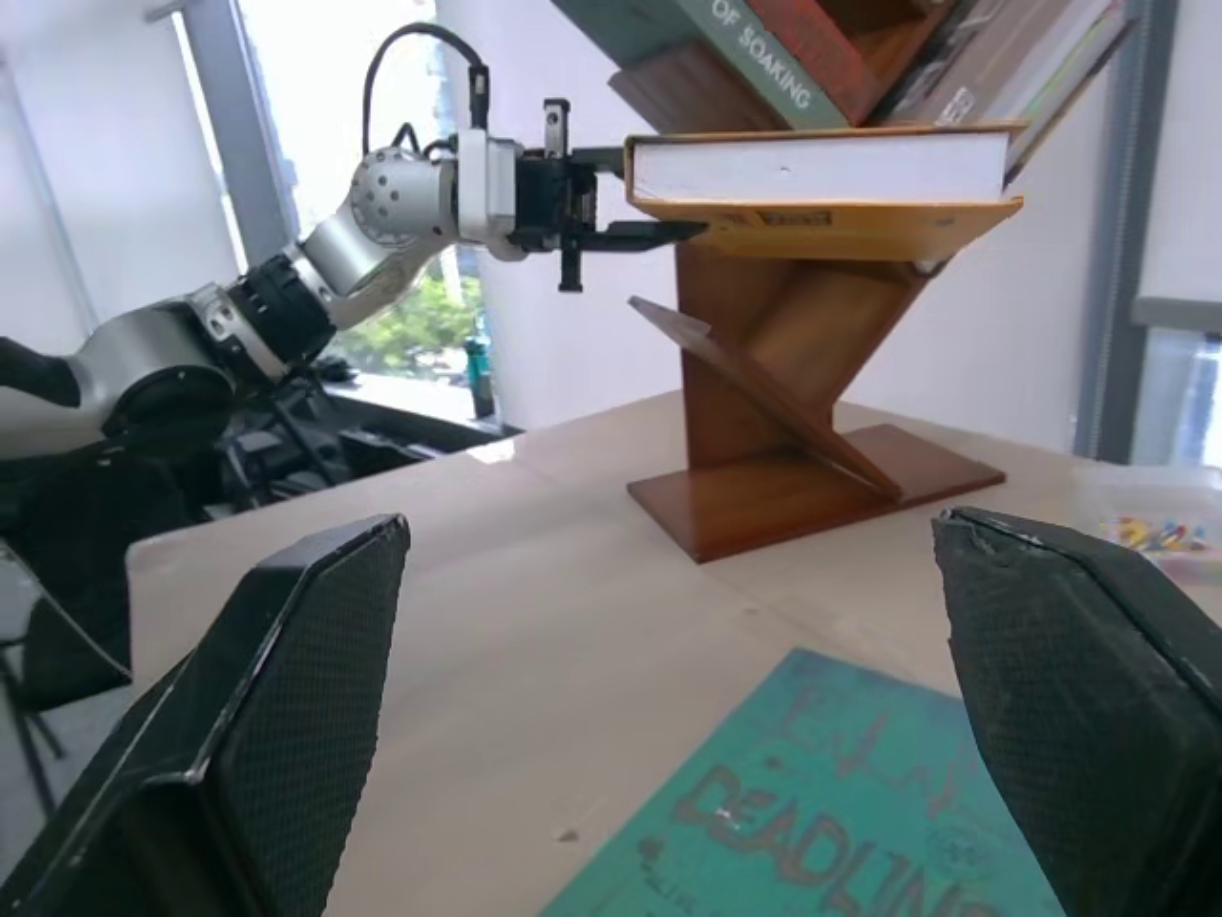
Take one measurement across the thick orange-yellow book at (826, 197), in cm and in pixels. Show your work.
Actual size ~ 17.1 cm
Endpoints: (633, 204), (1005, 191)
Apparent size = sqrt((1005 - 633)**2 + (204 - 191)**2) = 372 px
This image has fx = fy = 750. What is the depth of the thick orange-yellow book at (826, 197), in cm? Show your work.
Depth = focal length * actual size / apparent size = 750 * 17.1 / 372 = 34.5 cm
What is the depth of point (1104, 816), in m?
0.07
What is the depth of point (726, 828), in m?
0.31
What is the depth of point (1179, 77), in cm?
71.1
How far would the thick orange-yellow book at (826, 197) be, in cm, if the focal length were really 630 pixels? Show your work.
Depth = focal length * actual size / apparent size = 630 * 17.1 / 372 = 29.0 cm
